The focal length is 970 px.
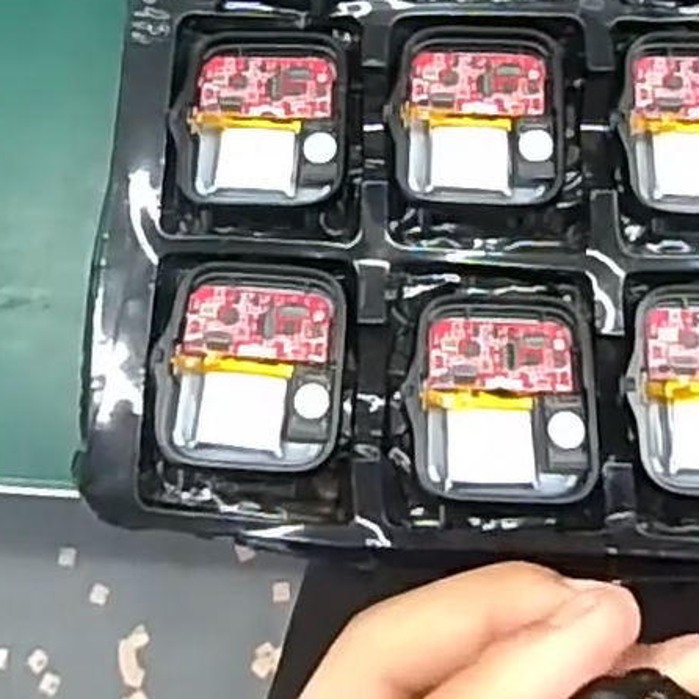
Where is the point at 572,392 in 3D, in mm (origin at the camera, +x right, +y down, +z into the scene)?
(47, 8, 206)

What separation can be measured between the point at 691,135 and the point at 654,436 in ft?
0.217

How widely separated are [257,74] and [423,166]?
4.4 centimetres

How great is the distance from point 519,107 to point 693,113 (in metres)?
0.038

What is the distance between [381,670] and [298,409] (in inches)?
1.96

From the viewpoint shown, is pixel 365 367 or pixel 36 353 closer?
pixel 365 367

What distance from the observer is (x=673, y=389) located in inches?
8.00

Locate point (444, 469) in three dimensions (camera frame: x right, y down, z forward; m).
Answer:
(0.019, 0.023, 0.204)

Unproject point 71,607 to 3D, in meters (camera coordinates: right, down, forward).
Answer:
(-0.248, 0.222, 0.937)

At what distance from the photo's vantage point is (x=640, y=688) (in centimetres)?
17.3

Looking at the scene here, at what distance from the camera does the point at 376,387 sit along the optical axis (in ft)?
0.703

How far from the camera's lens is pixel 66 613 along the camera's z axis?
3.074 feet

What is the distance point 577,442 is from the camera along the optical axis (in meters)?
0.202

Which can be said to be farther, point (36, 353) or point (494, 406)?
point (36, 353)

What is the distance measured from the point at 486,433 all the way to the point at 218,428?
5.5 cm

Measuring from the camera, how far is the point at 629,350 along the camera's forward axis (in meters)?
0.204

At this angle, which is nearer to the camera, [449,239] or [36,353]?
[449,239]

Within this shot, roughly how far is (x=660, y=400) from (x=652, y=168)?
5.0 centimetres

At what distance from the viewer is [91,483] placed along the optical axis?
0.207 m

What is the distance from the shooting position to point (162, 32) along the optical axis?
0.708 ft

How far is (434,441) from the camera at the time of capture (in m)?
0.207
